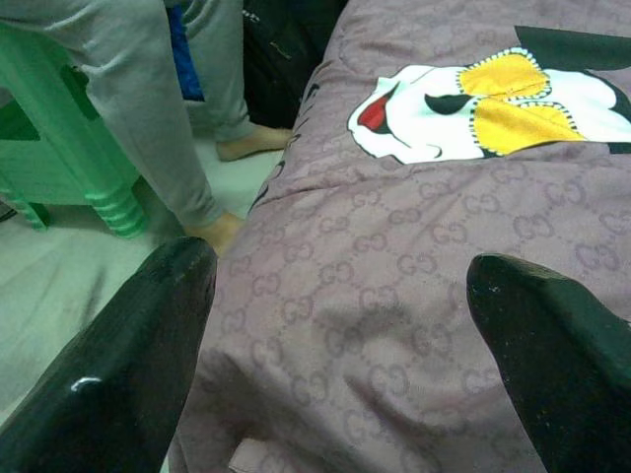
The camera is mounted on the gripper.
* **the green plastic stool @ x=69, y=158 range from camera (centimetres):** 81.8
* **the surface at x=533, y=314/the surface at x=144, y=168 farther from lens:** surface at x=144, y=168
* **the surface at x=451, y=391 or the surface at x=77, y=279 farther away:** surface at x=77, y=279
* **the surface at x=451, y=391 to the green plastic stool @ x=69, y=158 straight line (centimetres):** 89.3
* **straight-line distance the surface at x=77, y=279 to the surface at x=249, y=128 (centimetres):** 52.8
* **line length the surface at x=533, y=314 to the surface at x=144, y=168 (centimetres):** 71.7
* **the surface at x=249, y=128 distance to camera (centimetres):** 101.8
